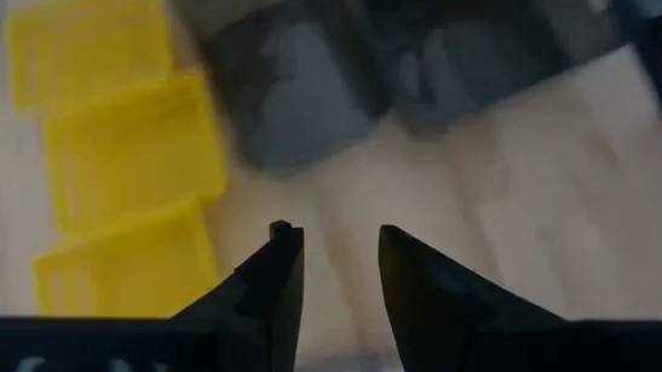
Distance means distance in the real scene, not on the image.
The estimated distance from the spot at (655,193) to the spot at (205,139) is 42.3 centimetres.
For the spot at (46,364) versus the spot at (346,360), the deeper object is the spot at (346,360).
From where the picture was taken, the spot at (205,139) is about 38.2 centimetres away.
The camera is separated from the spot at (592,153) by 37.4 centimetres.
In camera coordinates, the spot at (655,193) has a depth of 36.7 centimetres.
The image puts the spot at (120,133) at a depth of 38.3 centimetres.
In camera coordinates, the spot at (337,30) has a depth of 39.3 centimetres.
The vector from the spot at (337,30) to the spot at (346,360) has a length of 31.4 centimetres.
